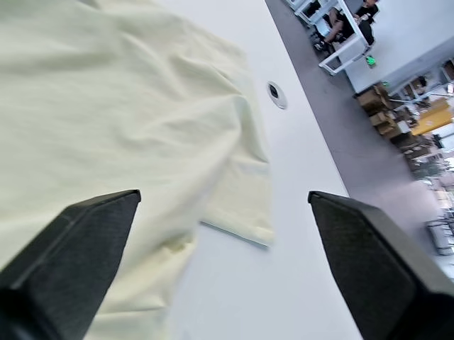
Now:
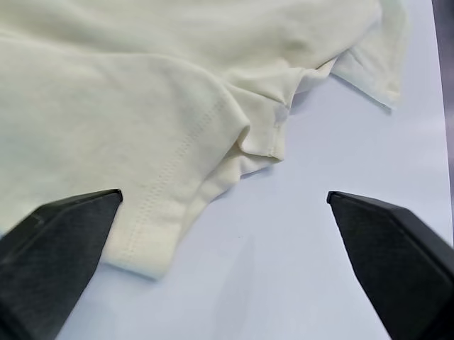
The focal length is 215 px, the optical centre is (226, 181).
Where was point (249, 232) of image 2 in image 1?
out of view
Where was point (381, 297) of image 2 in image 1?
on the gripper
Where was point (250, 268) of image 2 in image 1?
out of view
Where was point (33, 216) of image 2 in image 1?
on the gripper
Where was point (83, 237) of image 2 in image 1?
on the gripper
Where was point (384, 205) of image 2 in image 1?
on the gripper
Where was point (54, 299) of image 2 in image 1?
on the gripper
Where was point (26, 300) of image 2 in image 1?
on the gripper
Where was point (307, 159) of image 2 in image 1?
out of view
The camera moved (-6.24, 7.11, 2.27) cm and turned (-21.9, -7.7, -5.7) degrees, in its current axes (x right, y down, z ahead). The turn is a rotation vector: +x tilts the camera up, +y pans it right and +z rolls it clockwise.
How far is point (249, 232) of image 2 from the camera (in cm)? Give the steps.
In image 1: out of view, so can't triangulate
Depth by eye ≈ 13.8 cm
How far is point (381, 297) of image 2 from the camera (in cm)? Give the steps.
In image 1: it moves with the camera, so can't triangulate
Depth by eye ≈ 6.6 cm
